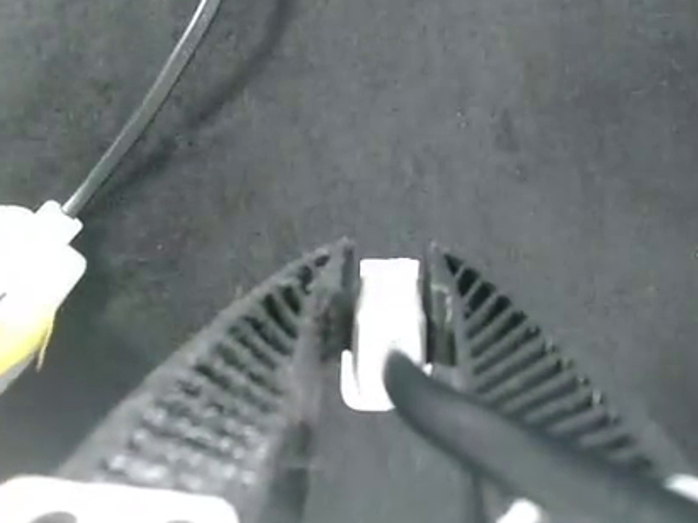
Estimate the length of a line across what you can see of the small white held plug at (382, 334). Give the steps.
Physical span ≈ 1.1 cm
Edges: (352, 334), (425, 334)
Apparent span = 425 − 352 = 73 px
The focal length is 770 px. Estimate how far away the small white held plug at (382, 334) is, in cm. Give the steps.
Depth = focal length × physical span ÷ apparent span = 770 × 1.1 ÷ 73 = 11.6 cm
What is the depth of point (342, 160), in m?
0.221
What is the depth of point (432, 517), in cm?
21.4
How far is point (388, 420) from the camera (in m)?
0.216
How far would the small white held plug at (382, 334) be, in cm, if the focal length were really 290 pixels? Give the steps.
Depth = focal length × physical span ÷ apparent span = 290 × 1.1 ÷ 73 = 4.4 cm
